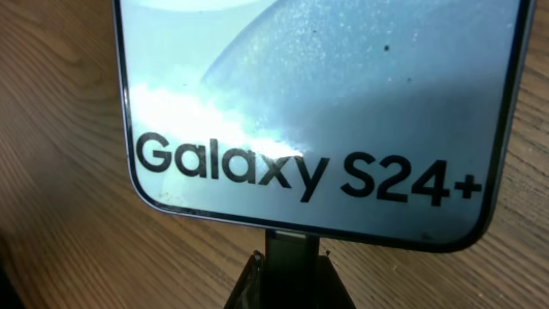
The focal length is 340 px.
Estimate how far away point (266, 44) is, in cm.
5.9
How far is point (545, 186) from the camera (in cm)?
16.3
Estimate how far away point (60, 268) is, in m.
0.284
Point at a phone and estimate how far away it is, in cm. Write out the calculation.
Pixel: (319, 76)
Opposite edges: (123, 108), (513, 108)
Apparent size = 513 - 123 = 390 px
Physical size ≈ 7.1 cm
Distance from the camera = focal length · physical size / apparent size = 340 · 7.1 / 390 = 6.2 cm
